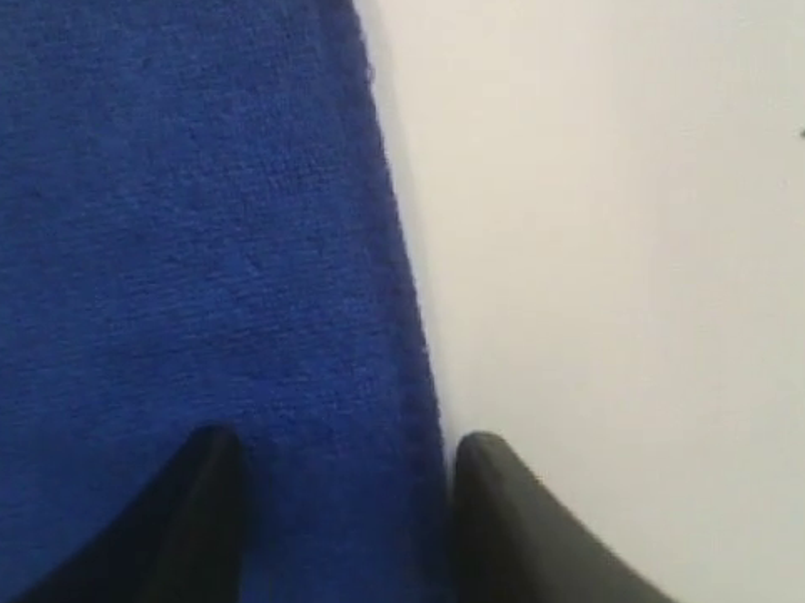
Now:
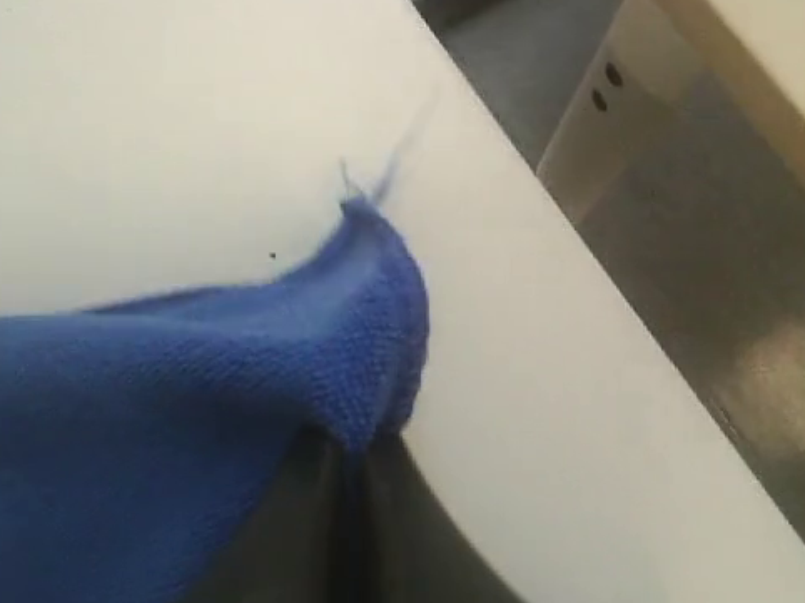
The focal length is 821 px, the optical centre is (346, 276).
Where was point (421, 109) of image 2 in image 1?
out of view
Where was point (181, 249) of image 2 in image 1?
out of view
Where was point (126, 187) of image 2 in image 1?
out of view
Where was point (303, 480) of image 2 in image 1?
on the gripper
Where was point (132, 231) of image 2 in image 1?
out of view
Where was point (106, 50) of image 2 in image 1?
out of view
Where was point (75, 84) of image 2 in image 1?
out of view
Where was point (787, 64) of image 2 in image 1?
out of view
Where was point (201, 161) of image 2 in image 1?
out of view
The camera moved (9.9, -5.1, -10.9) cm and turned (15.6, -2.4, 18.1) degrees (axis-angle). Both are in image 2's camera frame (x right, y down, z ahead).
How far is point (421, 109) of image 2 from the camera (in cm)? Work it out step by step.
Match in image 1: out of view, so can't triangulate
Estimated depth ≈ 24.5 cm
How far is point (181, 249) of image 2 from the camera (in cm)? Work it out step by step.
Match in image 1: out of view, so can't triangulate
Estimated depth ≈ 24.1 cm
